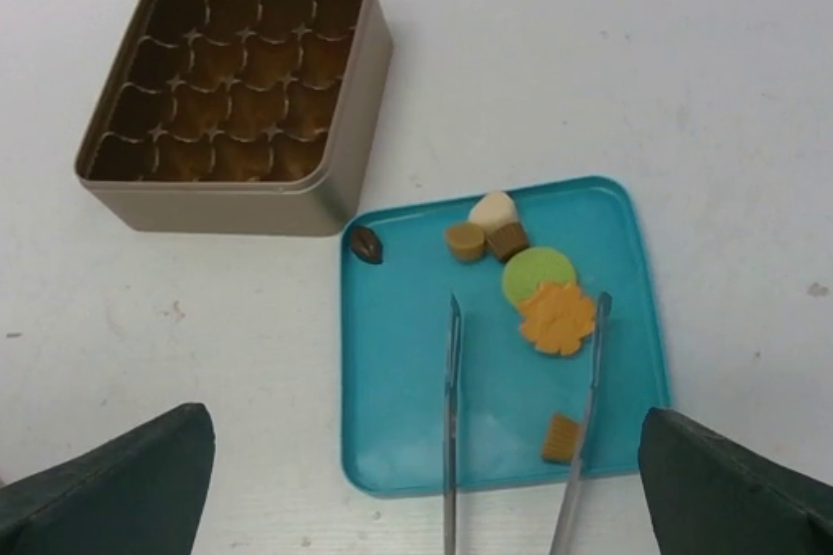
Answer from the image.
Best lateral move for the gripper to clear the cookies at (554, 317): left.
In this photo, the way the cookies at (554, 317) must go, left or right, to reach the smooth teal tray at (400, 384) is left.
